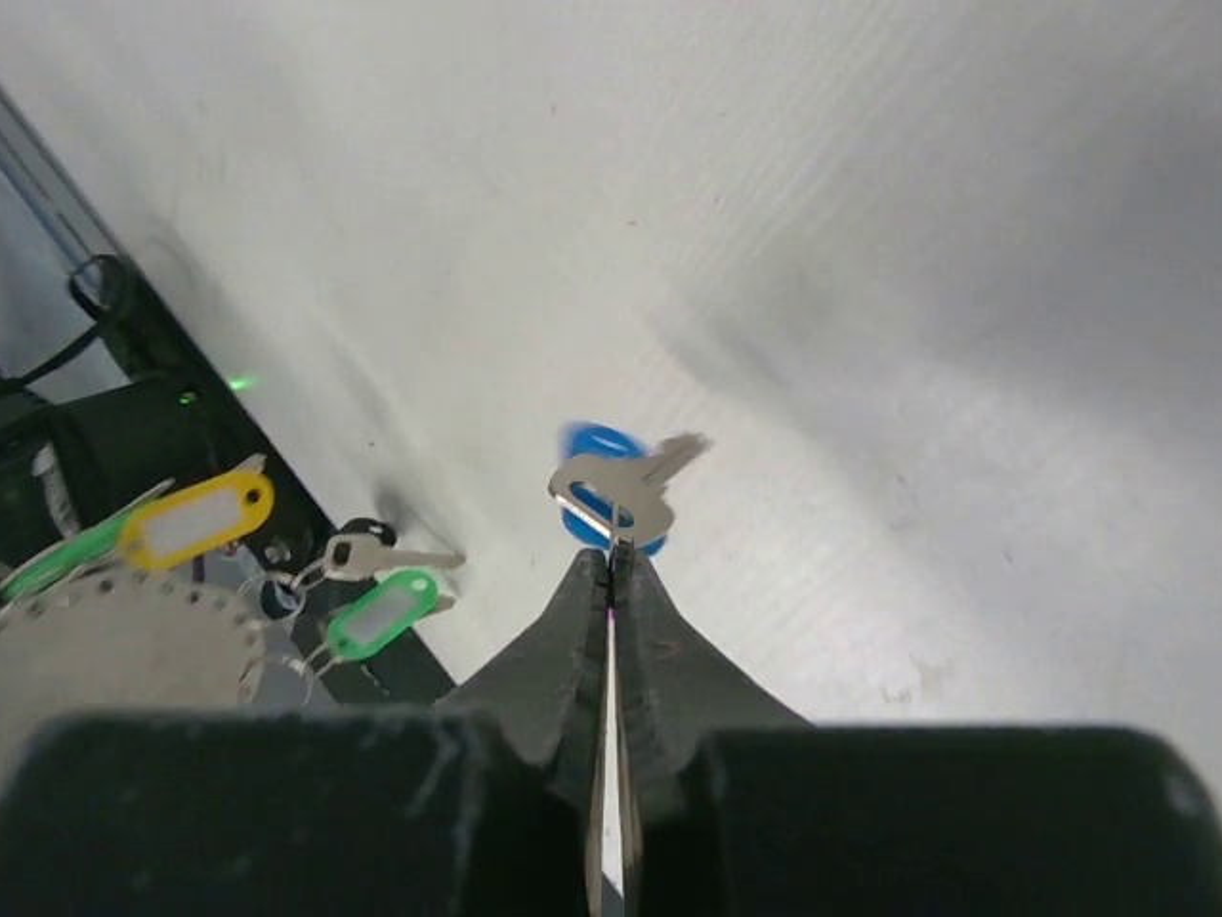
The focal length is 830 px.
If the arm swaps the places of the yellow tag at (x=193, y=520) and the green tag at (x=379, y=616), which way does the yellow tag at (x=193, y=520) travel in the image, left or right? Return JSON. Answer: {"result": "right"}
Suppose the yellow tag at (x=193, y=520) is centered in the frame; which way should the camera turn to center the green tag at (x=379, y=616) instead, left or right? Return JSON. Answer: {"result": "right"}
